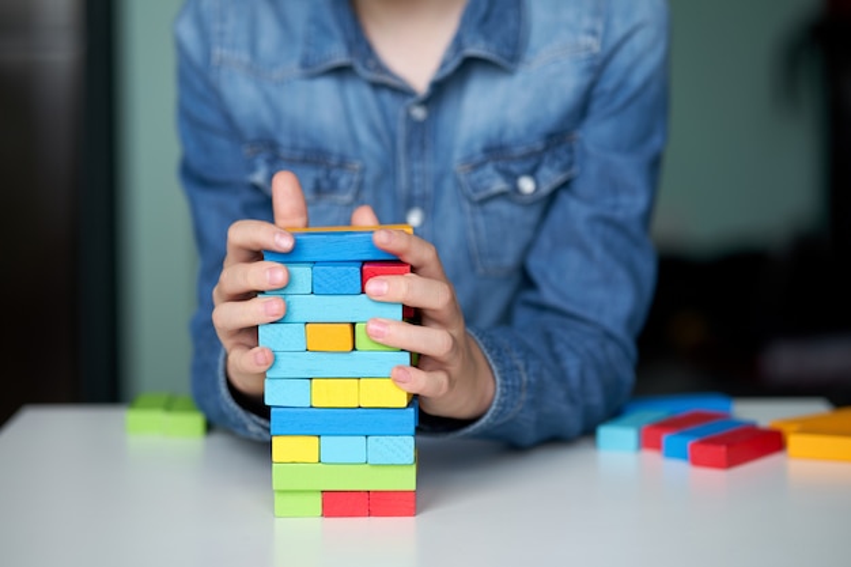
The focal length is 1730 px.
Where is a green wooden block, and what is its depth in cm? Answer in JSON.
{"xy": [341, 477], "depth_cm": 88.6}
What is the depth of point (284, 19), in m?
1.217
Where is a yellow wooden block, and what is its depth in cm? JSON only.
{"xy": [814, 422], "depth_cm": 106.3}
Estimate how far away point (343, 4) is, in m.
1.209
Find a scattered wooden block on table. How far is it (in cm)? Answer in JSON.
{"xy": [734, 448], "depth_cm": 99.1}
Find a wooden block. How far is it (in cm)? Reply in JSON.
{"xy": [335, 245], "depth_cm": 87.0}
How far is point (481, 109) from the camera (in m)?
1.203
